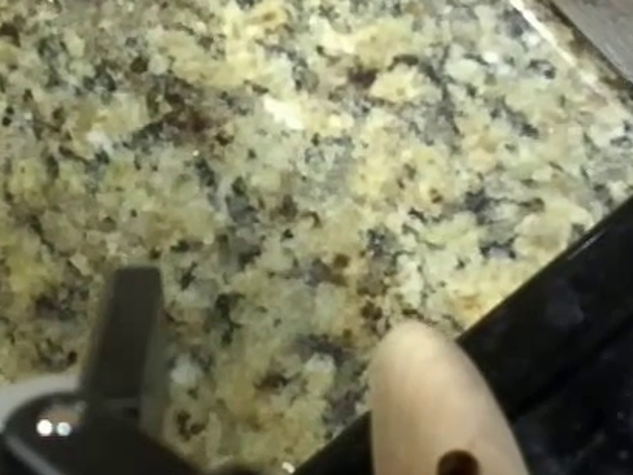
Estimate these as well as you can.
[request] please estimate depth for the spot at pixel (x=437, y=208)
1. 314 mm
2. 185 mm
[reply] 1. 314 mm
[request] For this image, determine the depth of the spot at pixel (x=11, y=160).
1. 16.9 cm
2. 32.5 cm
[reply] 2. 32.5 cm
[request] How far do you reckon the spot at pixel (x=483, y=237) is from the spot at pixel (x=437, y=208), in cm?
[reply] 1.5 cm
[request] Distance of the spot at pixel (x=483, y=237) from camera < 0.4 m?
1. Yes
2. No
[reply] 1. Yes
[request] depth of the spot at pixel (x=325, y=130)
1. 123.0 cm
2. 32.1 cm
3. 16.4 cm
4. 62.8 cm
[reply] 2. 32.1 cm
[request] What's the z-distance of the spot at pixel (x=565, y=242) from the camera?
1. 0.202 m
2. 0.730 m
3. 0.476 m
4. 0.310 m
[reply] 4. 0.310 m
